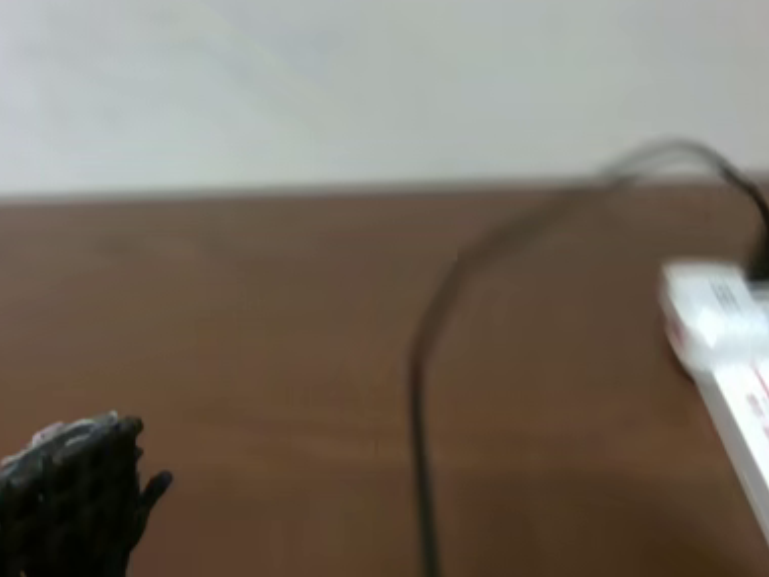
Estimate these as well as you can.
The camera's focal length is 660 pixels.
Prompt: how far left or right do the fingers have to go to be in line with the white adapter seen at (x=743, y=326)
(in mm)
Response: 146 millimetres right.

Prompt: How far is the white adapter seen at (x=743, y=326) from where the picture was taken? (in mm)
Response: 329 millimetres.

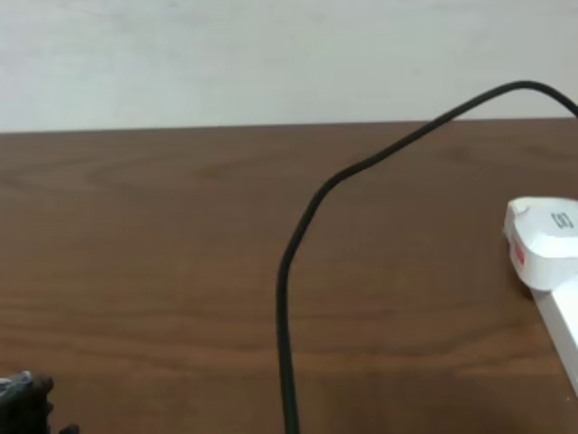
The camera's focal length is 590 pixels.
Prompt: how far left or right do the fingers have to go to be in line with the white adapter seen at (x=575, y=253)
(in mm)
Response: 136 millimetres right.

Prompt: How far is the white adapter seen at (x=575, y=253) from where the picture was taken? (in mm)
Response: 324 millimetres.

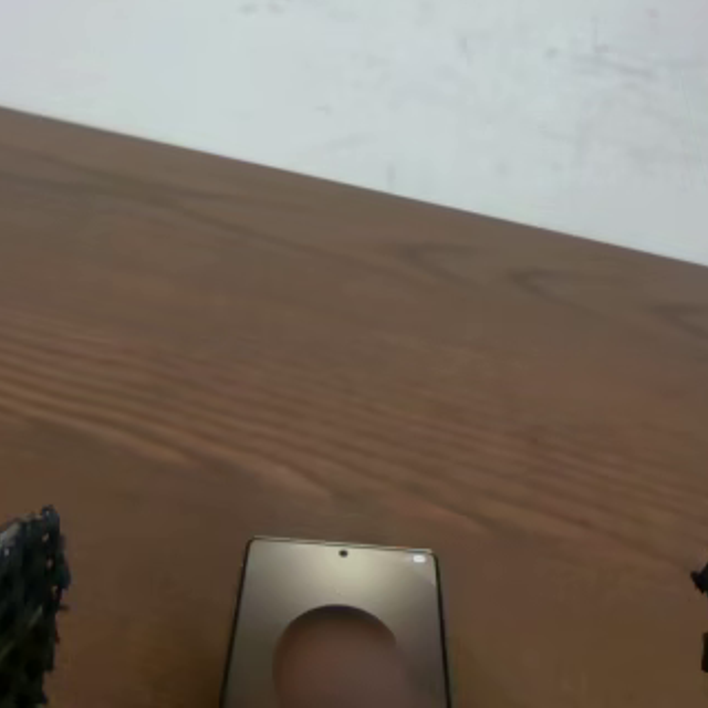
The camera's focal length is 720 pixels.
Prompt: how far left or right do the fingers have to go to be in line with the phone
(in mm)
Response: 23 millimetres left.

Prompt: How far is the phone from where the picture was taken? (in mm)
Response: 269 millimetres.

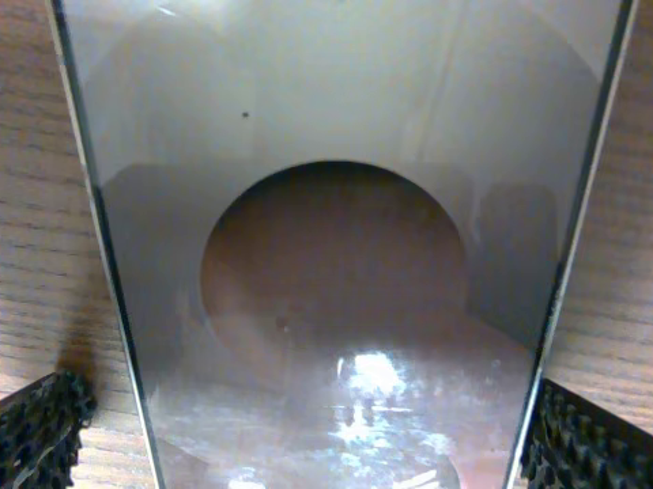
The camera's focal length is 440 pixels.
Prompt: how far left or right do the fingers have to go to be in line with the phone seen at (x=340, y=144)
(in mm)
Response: 6 millimetres right.

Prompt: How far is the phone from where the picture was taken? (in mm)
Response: 68 millimetres.

